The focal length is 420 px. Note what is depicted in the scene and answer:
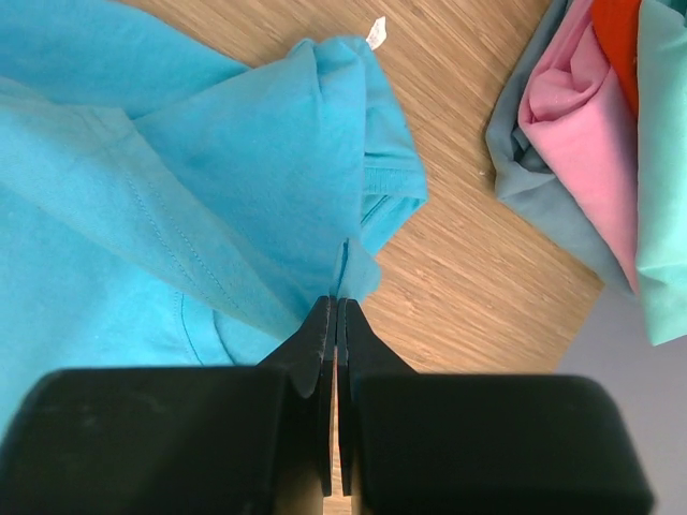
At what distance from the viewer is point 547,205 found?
29.2cm

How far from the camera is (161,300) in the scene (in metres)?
0.234

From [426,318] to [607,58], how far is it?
0.639ft

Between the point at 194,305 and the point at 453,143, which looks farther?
the point at 453,143

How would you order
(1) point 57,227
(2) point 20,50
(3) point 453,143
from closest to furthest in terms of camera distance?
(2) point 20,50 → (1) point 57,227 → (3) point 453,143

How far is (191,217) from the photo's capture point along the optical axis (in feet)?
0.564

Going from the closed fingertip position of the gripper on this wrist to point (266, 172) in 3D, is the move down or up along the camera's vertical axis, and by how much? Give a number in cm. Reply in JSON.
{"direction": "up", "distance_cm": 6.1}

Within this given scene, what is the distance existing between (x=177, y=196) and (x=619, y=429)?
0.561 ft

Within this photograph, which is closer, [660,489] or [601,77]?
[601,77]

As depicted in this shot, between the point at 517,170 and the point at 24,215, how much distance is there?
27.7 centimetres

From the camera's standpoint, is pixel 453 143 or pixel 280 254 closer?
pixel 280 254

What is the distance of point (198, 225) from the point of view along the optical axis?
0.172m

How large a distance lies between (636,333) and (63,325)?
1.462ft

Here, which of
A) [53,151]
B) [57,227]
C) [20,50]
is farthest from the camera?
[57,227]

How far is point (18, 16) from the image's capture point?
182 mm

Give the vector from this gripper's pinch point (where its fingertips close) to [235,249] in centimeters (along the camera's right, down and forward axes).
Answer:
(-4.4, -2.1, 2.9)

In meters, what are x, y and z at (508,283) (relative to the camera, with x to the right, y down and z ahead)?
(0.130, 0.021, 0.335)

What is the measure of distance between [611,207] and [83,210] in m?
0.289

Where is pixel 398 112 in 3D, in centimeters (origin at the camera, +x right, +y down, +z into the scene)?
(3.2, -8.6, 24.7)

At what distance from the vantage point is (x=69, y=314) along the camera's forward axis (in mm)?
220

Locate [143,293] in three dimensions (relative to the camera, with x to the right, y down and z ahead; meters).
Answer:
(-0.111, 0.020, 0.229)

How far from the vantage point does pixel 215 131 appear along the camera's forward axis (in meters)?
0.206

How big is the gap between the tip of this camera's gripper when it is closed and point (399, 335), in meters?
0.169

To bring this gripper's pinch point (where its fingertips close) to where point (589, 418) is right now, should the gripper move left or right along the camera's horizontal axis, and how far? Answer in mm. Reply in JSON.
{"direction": "right", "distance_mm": 22}

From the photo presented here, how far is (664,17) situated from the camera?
17.6 cm

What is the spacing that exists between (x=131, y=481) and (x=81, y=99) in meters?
0.221

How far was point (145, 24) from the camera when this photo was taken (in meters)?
0.196
